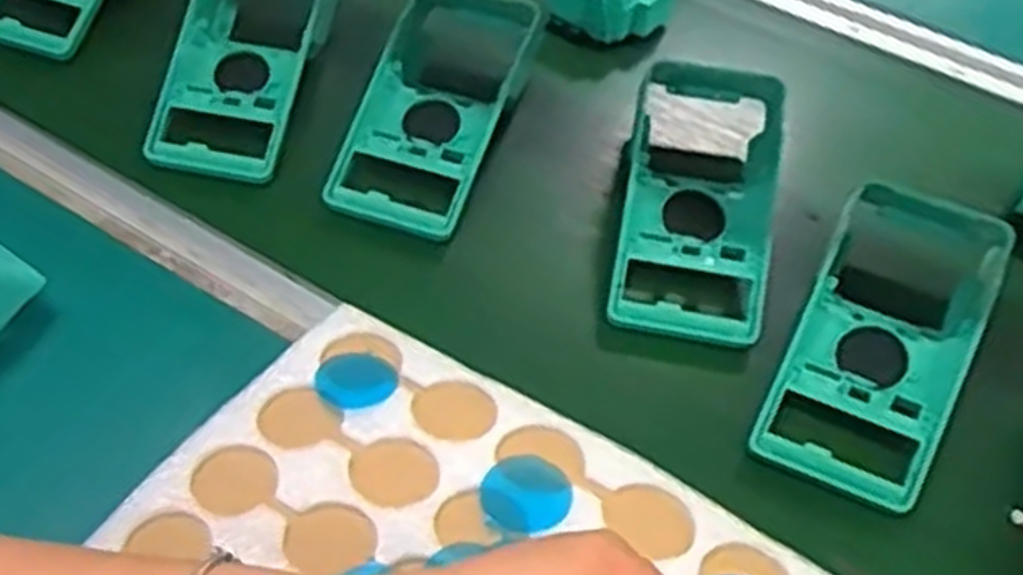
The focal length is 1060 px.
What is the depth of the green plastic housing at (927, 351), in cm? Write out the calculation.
Opposite edges: (942, 200), (828, 486)
Actual size ≈ 15.7 cm
Apparent size = √((942 - 828)² + (486 - 200)²) = 308 px
Depth = focal length · actual size / apparent size = 1060 · 15.7 / 308 = 54.0 cm
